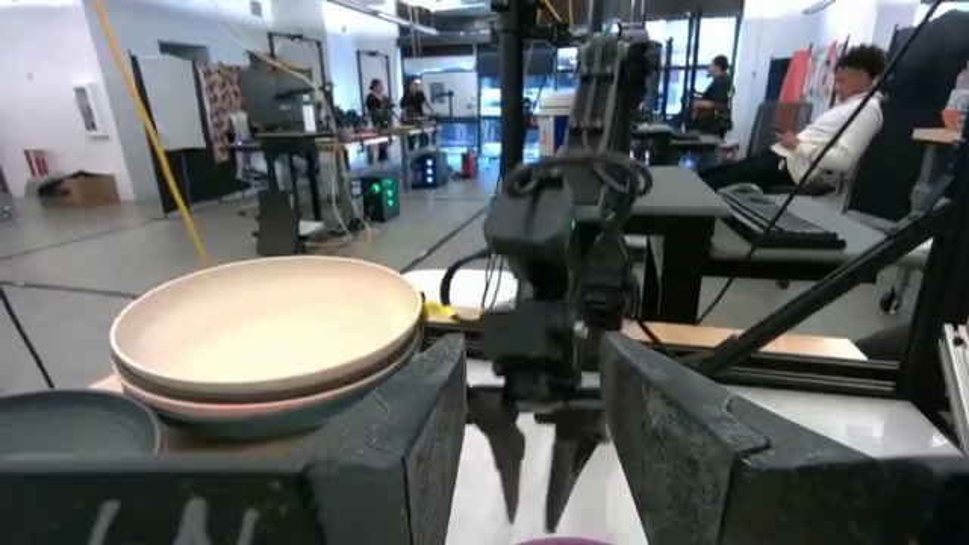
(1) Estimate the vertical offset, in the gripper's own frame, from the end-effector axis to the black plate at pixel <55, 423>. A rough figure will do. Reply in plain English.
Solution: The black plate at pixel <55, 423> is 12 centimetres down.
(2) how far sideways is the black plate at pixel <55, 423> from the tool tip
A rough figure will do. Reply in plain English.
Solution: 26 centimetres to the left or so.
(3) Forward distance along the gripper's pointing direction, fingertips to the black plate at pixel <55, 423>? A rough figure will do. Reply in plain English.
Solution: About 13 centimetres.
